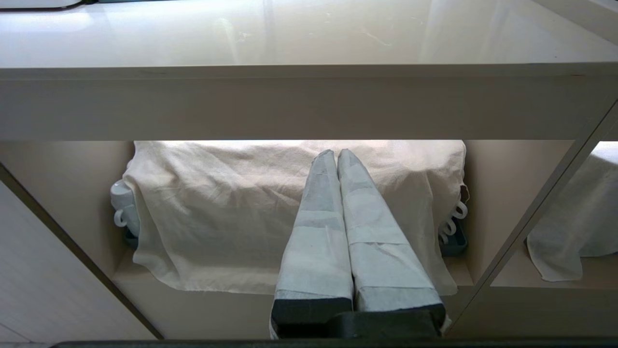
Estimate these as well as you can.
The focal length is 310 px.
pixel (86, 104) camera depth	0.382 metres
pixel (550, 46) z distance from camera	0.359 metres
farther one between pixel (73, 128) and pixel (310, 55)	pixel (73, 128)
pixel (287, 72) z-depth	0.344 metres
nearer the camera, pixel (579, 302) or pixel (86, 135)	pixel (86, 135)
